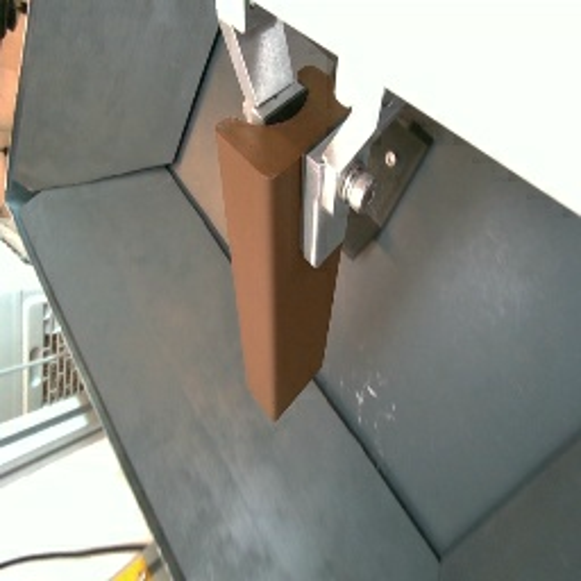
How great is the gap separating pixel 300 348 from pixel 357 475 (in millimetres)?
215

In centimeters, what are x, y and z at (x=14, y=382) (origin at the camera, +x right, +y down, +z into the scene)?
(-64.2, 16.5, 83.6)

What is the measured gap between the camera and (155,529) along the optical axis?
373 millimetres

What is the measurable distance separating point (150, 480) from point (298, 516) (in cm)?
16.0

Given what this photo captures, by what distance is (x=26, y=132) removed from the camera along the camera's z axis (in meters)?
0.495

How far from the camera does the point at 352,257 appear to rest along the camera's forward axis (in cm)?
33.9

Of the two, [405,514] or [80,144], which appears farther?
[80,144]

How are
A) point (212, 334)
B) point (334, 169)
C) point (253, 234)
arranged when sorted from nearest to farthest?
point (334, 169) → point (253, 234) → point (212, 334)

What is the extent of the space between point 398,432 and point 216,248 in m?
0.280

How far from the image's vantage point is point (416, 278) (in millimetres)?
342

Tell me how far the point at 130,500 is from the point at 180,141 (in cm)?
37.5

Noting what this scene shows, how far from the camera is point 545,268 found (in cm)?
28.4

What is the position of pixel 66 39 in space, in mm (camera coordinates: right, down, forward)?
(-277, -241, 448)

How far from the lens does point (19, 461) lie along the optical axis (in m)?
0.399

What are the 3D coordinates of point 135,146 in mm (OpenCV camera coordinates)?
(-214, -156, 507)

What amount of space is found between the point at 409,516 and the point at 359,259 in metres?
0.207

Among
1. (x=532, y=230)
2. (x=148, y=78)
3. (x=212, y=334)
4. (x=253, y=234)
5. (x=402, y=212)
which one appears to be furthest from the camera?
(x=148, y=78)

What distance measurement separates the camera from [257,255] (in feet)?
0.487

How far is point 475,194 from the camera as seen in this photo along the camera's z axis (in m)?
0.308

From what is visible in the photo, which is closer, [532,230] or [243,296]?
[243,296]

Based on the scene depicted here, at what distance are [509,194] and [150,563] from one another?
45.3 cm

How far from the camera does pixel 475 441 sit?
32.4 centimetres

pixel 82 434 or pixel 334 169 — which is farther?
pixel 82 434
